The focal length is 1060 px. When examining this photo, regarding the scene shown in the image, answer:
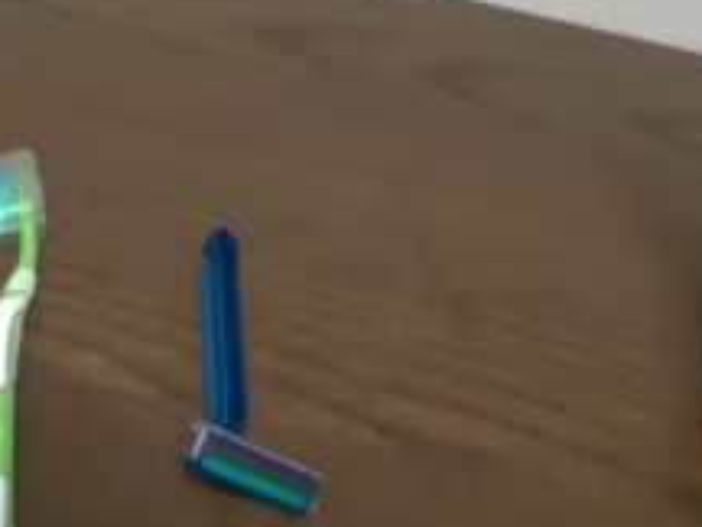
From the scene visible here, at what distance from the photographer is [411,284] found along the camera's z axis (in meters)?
0.40

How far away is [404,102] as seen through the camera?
1.643 ft

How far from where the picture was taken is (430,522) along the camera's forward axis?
314 millimetres

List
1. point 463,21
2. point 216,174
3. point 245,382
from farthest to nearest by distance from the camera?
point 463,21, point 216,174, point 245,382

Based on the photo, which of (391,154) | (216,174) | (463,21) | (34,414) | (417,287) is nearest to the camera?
(34,414)

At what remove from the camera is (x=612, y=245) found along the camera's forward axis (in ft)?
1.46

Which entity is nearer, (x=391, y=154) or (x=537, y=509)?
(x=537, y=509)

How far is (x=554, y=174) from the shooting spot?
0.48m

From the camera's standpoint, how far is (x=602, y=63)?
58.2cm

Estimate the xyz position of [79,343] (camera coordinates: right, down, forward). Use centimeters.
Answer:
(-8.6, 2.5, 33.7)

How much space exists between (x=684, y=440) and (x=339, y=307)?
12.5cm

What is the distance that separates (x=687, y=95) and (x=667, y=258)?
6.37 inches

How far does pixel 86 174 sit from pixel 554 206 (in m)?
0.20

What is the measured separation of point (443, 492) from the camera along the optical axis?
1.064 ft

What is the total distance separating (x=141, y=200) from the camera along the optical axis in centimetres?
40.0

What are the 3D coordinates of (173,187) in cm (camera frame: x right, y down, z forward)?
(-6.9, -3.0, 40.9)

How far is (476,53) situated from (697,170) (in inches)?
5.07

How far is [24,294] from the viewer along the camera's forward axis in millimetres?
335

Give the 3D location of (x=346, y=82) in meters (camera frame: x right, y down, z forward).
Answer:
(-0.002, -0.087, 0.503)

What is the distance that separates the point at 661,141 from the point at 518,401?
0.22 metres

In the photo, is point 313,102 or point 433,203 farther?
point 313,102

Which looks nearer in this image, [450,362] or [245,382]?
[245,382]

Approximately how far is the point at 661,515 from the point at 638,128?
0.815 ft
